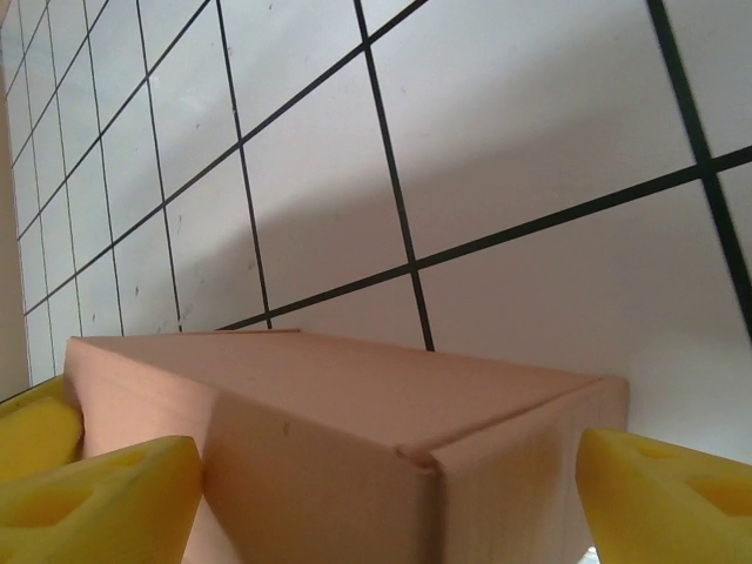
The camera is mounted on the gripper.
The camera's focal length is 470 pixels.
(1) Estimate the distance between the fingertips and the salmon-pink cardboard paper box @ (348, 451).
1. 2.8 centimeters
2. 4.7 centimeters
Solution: 1.
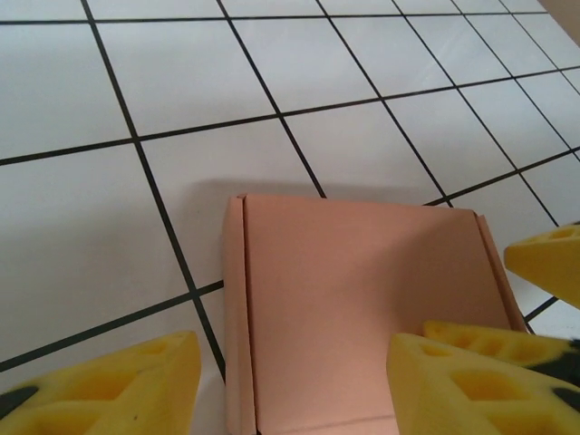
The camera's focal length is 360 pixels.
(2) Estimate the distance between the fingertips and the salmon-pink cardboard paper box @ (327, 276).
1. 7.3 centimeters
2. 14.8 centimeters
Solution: 1.
